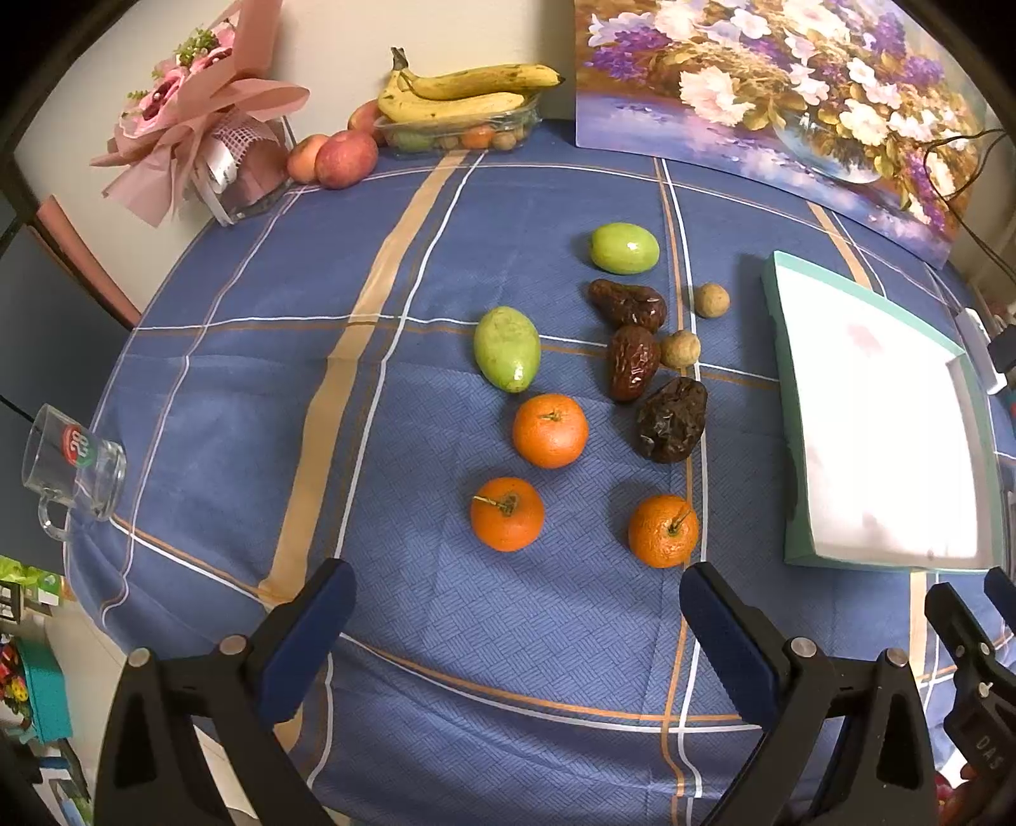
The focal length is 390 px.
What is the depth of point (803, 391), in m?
0.211
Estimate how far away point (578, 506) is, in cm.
20.0
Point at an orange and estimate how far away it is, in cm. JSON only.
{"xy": [552, 428], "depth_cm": 18.7}
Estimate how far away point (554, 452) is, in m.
0.189
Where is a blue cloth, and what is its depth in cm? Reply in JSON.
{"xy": [488, 687], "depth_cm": 16.8}
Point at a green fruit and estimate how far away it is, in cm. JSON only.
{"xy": [506, 342], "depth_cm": 20.5}
